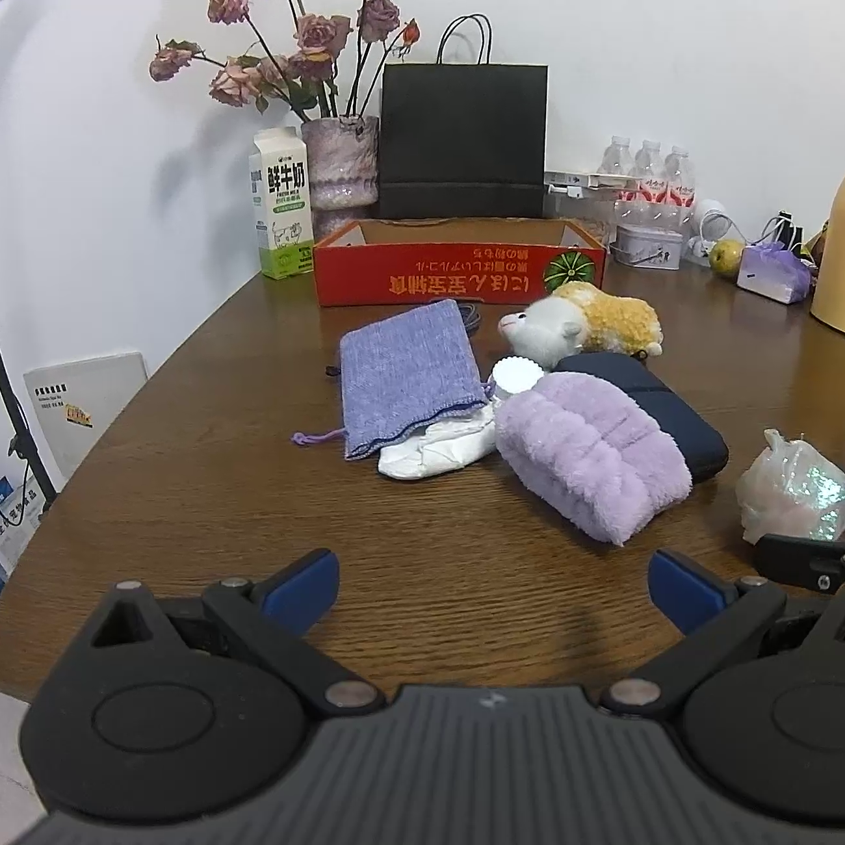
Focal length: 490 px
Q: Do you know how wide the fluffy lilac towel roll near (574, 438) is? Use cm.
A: It measures about 8.7 cm.
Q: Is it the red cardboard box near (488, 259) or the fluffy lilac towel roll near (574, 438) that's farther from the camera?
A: The more distant is the red cardboard box.
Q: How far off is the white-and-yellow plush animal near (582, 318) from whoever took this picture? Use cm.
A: 36.7 cm, roughly.
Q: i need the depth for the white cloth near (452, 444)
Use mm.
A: Around 269 mm.
